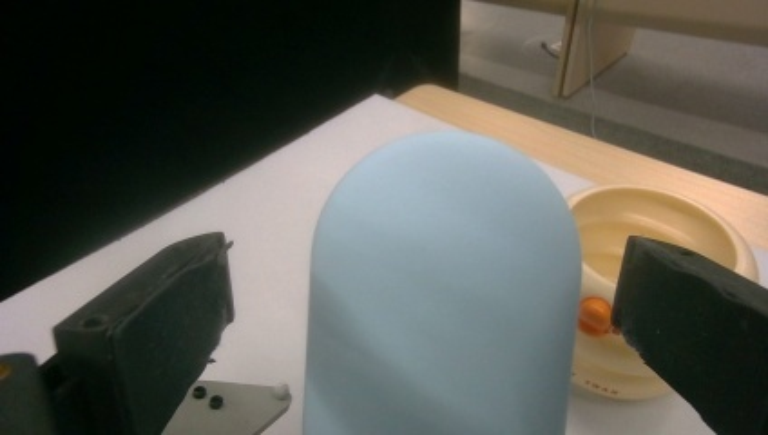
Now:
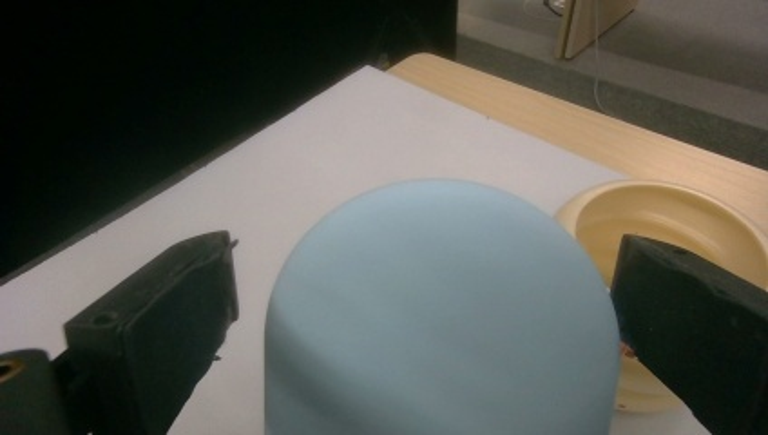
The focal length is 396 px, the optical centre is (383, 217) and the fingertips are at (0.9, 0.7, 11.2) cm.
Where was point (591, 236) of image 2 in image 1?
[583, 237]
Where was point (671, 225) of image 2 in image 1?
[654, 226]
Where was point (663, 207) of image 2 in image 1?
[647, 209]
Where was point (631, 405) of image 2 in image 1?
[621, 391]
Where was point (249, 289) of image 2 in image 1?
[246, 293]
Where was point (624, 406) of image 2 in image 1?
[615, 393]
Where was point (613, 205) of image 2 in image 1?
[601, 208]
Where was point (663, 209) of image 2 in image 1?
[646, 211]
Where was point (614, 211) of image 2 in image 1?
[603, 213]
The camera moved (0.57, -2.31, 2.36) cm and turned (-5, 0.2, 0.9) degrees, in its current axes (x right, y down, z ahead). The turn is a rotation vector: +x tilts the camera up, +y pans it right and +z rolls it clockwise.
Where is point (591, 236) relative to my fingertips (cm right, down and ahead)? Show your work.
Match in image 1: (583, 237)
Lens distortion: small
Without the rotation = (583, 237) rotated by (5, -0.2, -0.9) degrees = (581, 199)
Disparity in y = 199 − 236 = -37 px
Pixels from centre = 199 − 217 = -18 px
Depth = (focal length × move down − pixels from centre × move ahead) ÷ disparity = (396 × (-2.31) − (-18) × 2.36) ÷ (-37) = (-914.76 − (-42.48)) ÷ (-37) = -872.28 ÷ (-37) = 23.6 cm
Right of the camera = (x − centre x) × depth ÷ focal length = (591 − 383) × 23.6 ÷ 396 = 12.4 cm
Down from the camera = (y − centre y) × depth ÷ focal length = (236 − 217) × 23.6 ÷ 396 = 1.1 cm
Offset = (right, down, depth) − fingertips = (12.4, 1.1, 23.6) − (0.9, 0.7, 11.2) = (11.5, 0.4, 12.4) cm
If I closed now, would that point be between the fingertips? no
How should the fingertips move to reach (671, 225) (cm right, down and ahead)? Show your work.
Match in image 1: (654, 226)
Lens distortion: small
Without the rotation = (654, 226) rotated by (5, -0.2, -0.9) degrees = (652, 187)
Disparity in y = 187 − 225 = -38 px
Pixels from centre = 187 − 217 = -30 px
Depth = (focal length × move down − pixels from centre × move ahead) ÷ disparity = (396 × (-2.31) − (-30) × 2.36) ÷ (-38) = (-914.76 − (-70.8)) ÷ (-38) = -843.96 ÷ (-38) = 22.2 cm
Right of the camera ≈ 16.3 cm
Down from the camera ≈ 0.5 cm
Offset = (right, down, depth) − fingertips = (16.3, 0.5, 22.2) − (0.9, 0.7, 11.2) = (15.4, -0.2, 11.0) cm
If I closed now, would that point be between the fingertips? no
